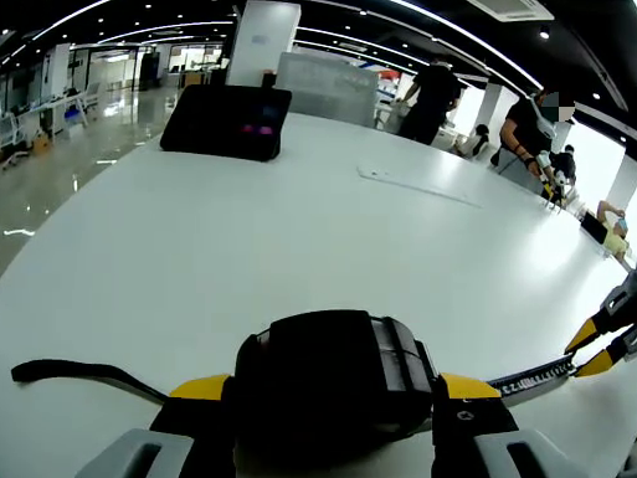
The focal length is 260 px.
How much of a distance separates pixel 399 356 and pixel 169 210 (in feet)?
0.957

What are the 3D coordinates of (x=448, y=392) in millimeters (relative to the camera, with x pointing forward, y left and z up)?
(78, -49, -58)

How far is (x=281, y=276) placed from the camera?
0.744 ft

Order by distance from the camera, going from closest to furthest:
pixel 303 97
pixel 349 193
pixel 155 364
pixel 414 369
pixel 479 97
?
pixel 414 369 < pixel 155 364 < pixel 349 193 < pixel 303 97 < pixel 479 97

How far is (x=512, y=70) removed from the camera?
11.425 feet

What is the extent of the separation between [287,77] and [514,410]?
1.262 meters

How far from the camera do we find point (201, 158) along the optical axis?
1.368 ft

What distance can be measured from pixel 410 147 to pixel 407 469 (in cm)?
98.7

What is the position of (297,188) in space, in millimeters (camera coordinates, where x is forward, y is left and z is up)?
(382, 32, 75)

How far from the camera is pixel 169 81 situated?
436.5cm

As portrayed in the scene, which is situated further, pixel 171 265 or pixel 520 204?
pixel 520 204

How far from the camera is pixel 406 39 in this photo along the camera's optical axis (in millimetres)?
4339

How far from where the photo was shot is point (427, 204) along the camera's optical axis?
45.1 cm

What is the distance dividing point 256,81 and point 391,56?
3181 millimetres

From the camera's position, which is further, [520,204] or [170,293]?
[520,204]

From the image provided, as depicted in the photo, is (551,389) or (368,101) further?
(368,101)

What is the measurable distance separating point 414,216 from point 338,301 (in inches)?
9.13

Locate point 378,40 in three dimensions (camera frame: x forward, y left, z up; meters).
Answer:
(4.721, -1.227, 4.652)

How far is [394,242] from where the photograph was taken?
0.313 meters

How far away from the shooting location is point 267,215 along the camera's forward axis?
30.3 centimetres

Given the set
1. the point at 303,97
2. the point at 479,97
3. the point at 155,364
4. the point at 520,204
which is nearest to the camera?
the point at 155,364

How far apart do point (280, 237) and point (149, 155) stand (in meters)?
0.345

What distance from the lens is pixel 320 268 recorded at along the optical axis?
0.246 metres
